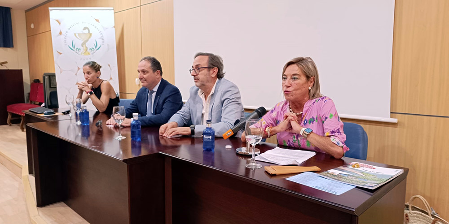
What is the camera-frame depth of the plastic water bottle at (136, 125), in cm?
194.5
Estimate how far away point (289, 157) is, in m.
1.501
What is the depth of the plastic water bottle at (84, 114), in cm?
257.0
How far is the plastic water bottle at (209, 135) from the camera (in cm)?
164.9
